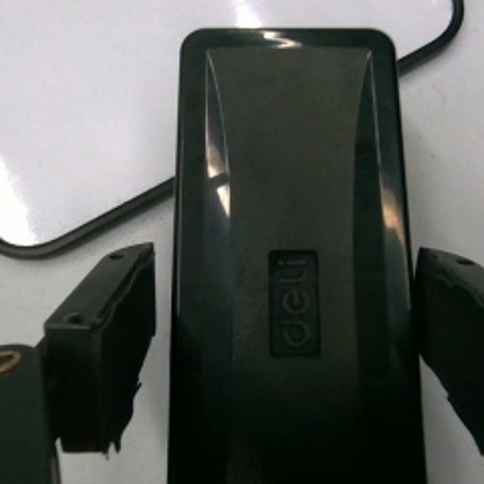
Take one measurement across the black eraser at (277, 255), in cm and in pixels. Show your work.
Actual size ≈ 4.5 cm
Endpoints: (176, 256), (408, 254)
Size in the image = √((408 - 176)² + (256 - 254)²) = 232 px
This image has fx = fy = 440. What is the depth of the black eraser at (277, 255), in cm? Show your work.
Distance from the camera = focal length × actual size / size in the image = 440 × 4.5 / 232 = 8.5 cm
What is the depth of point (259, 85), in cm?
9.8
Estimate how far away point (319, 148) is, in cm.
9.4
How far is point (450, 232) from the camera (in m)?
0.121
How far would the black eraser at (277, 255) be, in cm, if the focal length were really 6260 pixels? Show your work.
Distance from the camera = focal length × actual size / size in the image = 6260 × 4.5 / 232 = 121.4 cm
